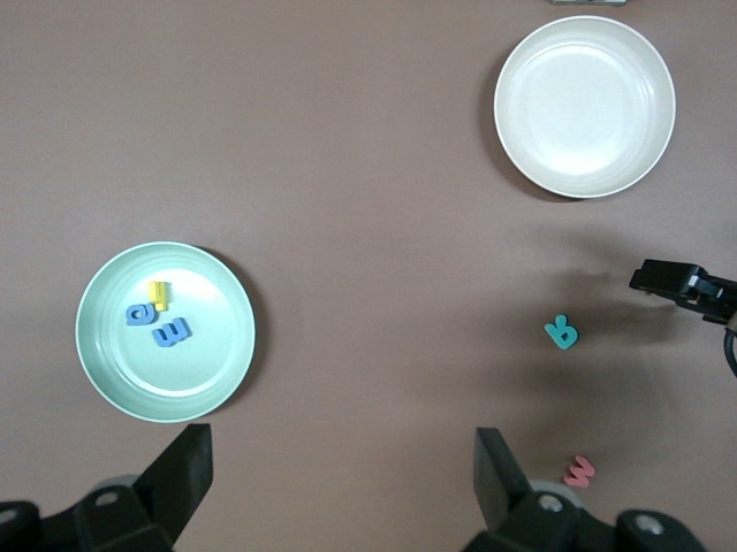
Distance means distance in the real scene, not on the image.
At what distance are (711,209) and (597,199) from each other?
133mm

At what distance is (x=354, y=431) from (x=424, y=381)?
3.93 inches

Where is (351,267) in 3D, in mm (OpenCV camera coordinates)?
(-23, -15, 511)

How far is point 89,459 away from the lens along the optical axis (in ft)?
1.690

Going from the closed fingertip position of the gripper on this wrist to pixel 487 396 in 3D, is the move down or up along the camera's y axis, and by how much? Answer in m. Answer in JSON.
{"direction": "down", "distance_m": 0.071}

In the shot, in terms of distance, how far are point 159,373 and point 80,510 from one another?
0.446m

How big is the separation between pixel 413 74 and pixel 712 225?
0.386 m

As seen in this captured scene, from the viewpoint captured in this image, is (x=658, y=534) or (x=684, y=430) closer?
(x=658, y=534)

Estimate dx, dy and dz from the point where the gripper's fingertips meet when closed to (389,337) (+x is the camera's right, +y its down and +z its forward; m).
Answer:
(0.031, 0.003, 0.348)

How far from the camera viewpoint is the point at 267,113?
50.9 cm

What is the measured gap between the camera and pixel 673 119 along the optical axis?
491mm

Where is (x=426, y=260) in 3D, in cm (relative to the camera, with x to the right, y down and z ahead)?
(6.2, -2.3, 51.1)

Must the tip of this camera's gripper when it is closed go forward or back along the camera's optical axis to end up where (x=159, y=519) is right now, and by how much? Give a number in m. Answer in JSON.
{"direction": "back", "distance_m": 0.050}

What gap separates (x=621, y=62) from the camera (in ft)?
1.646

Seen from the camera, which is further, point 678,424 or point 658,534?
point 678,424

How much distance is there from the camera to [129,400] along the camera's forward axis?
1.631ft

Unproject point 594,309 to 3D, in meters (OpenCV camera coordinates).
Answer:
(0.257, 0.034, 0.513)

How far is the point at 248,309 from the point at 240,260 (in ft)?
0.205

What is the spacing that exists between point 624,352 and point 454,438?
0.726 feet

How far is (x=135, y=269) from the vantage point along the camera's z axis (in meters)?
0.500

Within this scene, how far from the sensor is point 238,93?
508 millimetres

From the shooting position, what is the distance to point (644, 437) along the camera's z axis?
0.516m

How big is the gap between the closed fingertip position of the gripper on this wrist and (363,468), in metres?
0.383

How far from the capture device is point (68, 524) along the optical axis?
0.331ft

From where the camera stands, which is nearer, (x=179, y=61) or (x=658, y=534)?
(x=658, y=534)
